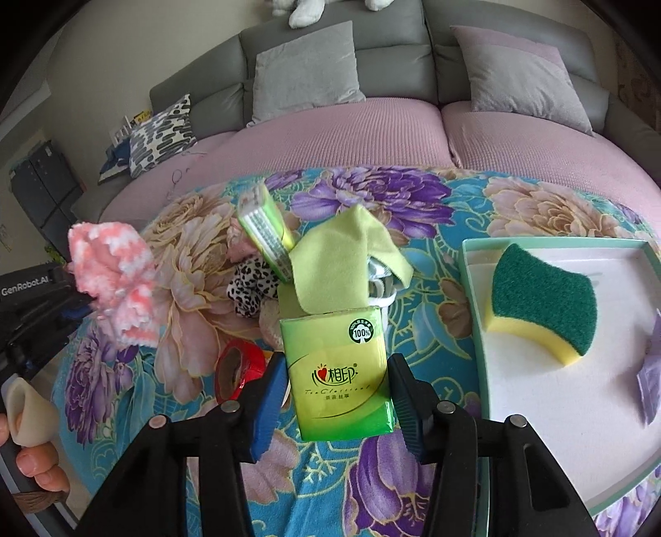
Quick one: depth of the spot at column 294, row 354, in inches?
Approximately 4.2in.
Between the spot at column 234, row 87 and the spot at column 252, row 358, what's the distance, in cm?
Straight line: 122.9cm.
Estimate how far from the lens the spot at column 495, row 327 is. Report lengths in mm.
The camera is 161mm from the spot at column 495, row 327.
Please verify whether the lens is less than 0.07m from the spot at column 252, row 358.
No.
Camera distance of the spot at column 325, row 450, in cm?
I'd say 15.2cm.
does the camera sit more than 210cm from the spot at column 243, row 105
No.
